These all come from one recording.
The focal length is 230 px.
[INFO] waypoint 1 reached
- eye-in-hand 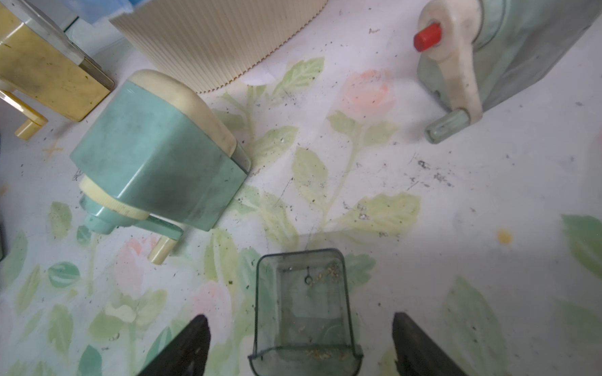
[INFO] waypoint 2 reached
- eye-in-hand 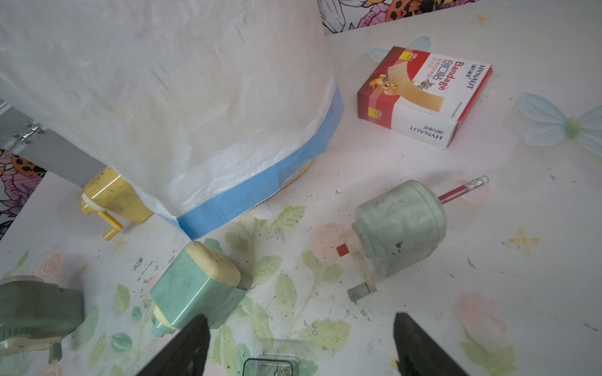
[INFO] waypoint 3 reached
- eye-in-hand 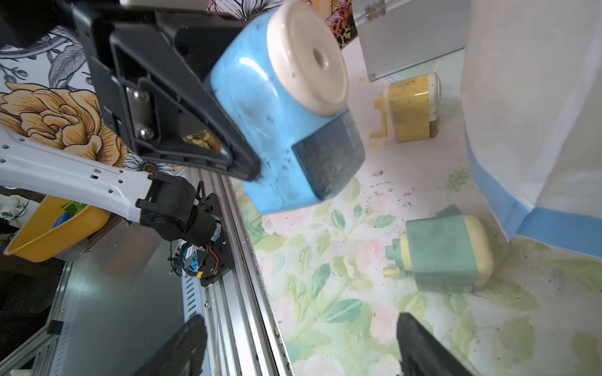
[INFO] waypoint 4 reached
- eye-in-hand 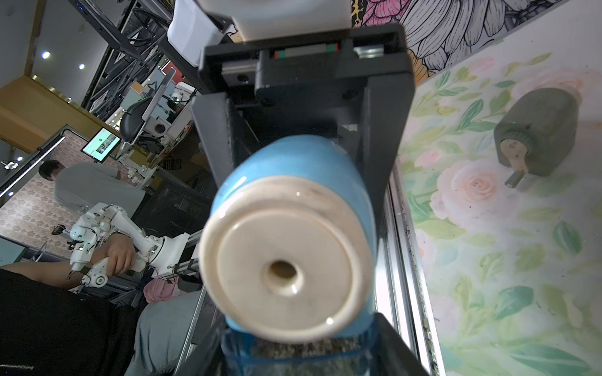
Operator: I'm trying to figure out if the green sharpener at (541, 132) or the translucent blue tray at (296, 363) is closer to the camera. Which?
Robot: the translucent blue tray
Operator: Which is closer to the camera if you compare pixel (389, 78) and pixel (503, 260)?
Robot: pixel (389, 78)
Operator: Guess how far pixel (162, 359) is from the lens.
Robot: 71.3 centimetres
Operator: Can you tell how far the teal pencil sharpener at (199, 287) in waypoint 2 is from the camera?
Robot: 20.9 centimetres
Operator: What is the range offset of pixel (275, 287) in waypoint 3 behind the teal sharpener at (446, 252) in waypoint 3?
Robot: 15.0 centimetres
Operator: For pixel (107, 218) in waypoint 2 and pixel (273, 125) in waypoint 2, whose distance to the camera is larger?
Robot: pixel (107, 218) in waypoint 2
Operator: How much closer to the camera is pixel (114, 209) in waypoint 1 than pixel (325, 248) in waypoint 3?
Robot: 23.3 centimetres
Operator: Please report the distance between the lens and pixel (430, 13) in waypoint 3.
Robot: 39.5 centimetres
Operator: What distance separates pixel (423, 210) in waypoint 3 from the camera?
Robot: 30.7 centimetres
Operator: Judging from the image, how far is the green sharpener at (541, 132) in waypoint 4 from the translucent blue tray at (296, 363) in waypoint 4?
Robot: 34.0 centimetres
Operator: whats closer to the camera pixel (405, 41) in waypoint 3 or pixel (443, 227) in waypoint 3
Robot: pixel (443, 227) in waypoint 3
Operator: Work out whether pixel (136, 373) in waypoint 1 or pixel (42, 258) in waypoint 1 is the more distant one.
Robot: pixel (42, 258) in waypoint 1
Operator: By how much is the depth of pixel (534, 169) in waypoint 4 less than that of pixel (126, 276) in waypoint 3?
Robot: 22.3 centimetres
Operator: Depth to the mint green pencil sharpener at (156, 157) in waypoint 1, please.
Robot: 11.0 centimetres
